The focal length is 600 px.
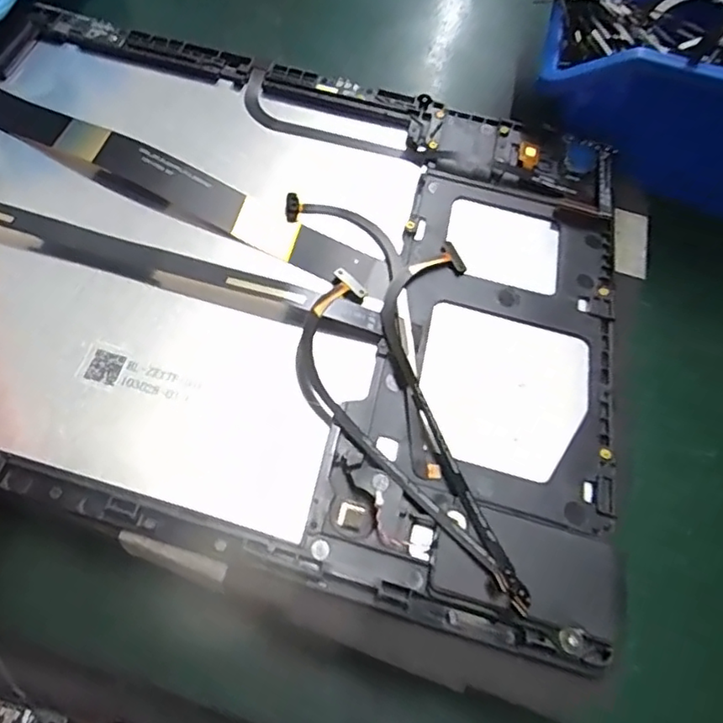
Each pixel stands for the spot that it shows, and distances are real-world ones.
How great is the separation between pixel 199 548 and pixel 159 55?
0.16 metres

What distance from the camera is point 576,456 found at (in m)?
0.15

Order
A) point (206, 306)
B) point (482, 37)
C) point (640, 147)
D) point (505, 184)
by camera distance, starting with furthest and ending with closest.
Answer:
point (482, 37) > point (640, 147) > point (505, 184) > point (206, 306)

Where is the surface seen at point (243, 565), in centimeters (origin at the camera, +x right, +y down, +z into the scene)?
(-2.6, 4.2, 13.3)

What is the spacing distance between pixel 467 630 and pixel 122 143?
0.508ft

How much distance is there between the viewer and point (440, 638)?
135 mm

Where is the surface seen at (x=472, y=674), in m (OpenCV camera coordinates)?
(0.021, 0.061, 0.134)

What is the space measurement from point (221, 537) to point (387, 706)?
0.06 meters

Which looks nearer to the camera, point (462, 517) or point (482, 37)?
point (462, 517)

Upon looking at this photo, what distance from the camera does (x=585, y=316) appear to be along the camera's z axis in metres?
0.17

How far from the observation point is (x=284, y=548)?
0.433 feet

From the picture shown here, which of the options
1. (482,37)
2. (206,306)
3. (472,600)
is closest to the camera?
(472,600)

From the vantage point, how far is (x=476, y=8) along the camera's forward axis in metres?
0.33

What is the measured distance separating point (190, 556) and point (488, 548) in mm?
63

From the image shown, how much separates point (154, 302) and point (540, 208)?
11.8cm

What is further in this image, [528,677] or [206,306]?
[206,306]

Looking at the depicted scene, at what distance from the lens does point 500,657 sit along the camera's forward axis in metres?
0.14

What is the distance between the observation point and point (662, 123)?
0.19 meters

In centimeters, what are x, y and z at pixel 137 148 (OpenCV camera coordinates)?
(-6.7, -6.4, 16.6)

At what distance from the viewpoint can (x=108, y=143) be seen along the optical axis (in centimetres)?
16.9

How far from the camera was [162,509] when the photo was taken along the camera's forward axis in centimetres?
13.1
